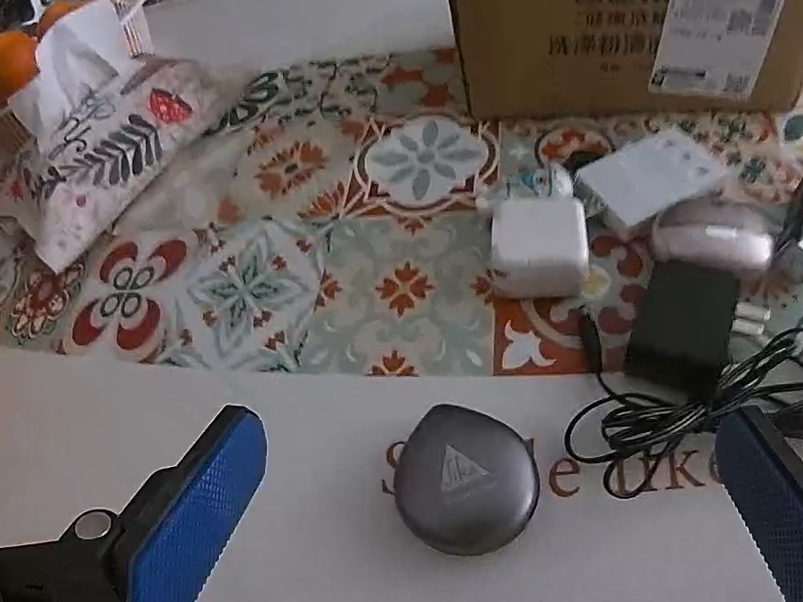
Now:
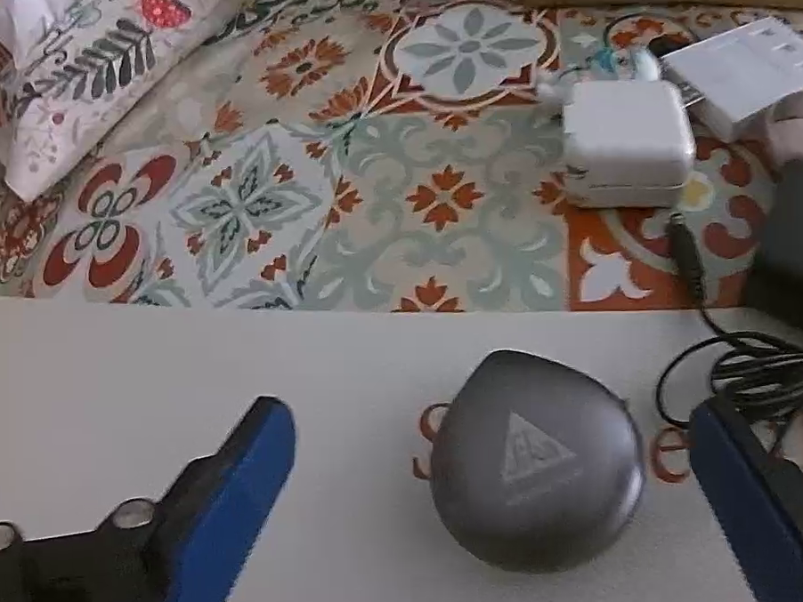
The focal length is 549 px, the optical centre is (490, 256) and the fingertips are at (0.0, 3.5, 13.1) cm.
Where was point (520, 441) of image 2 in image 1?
[452, 464]
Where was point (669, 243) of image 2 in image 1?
[573, 323]
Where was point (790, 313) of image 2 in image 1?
[661, 376]
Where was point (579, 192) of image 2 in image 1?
[503, 287]
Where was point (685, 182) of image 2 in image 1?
[585, 278]
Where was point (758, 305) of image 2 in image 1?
[635, 372]
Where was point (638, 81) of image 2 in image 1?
[553, 197]
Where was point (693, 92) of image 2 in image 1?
[598, 203]
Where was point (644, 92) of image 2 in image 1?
[555, 208]
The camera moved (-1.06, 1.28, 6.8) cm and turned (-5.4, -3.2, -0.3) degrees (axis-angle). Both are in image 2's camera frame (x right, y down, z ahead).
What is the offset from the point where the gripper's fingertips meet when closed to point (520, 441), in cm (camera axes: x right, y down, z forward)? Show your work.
Same point in image 1: (452, 464)
Lens distortion: too large to triangulate
Estimated depth ≈ 12.5 cm
Right of the camera ≈ 0.7 cm
Down from the camera ≈ 4.4 cm
Offset = (right, down, depth) - fingertips = (0.7, 4.4, 12.5) - (0.0, 3.5, 13.1) = (0.7, 0.9, -0.6) cm
Between the fingers? yes
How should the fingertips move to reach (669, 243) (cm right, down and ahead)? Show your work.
Same point in image 1: (573, 323)
Lens distortion: too large to triangulate
Estimated depth ≈ 18.3 cm
Right of the camera ≈ 6.2 cm
Down from the camera ≈ -0.5 cm
Offset = (right, down, depth) - fingertips = (6.2, -0.5, 18.3) - (0.0, 3.5, 13.1) = (6.2, -4.0, 5.2) cm
Between the fingers? no
